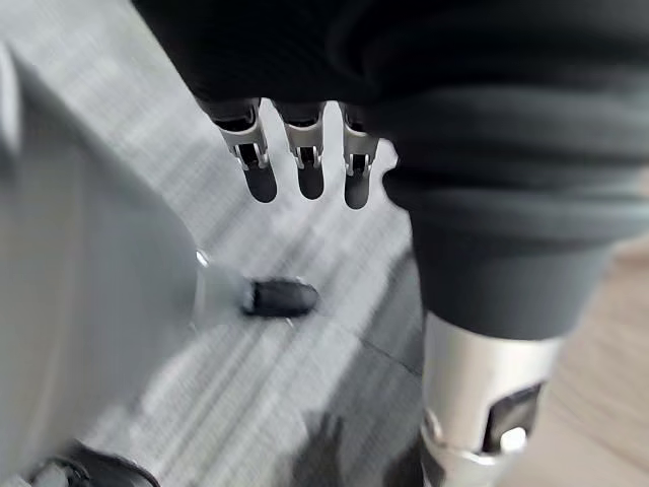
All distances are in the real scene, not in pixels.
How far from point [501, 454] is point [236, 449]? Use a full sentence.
The actual distance between point [236, 449] and point [501, 454] is close to 21.9 in.
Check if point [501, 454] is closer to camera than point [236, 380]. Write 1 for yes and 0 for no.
1
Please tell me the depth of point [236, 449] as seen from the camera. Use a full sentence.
Seen from the camera, point [236, 449] lies at a depth of 20.1 in.
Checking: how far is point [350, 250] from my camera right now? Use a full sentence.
From the lens, point [350, 250] is about 23.4 in away.
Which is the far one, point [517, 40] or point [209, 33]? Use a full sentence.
Of the two, point [517, 40] and point [209, 33], the farther is point [209, 33].
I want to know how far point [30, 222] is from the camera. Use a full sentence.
The photo places point [30, 222] at a depth of 4.3 in.
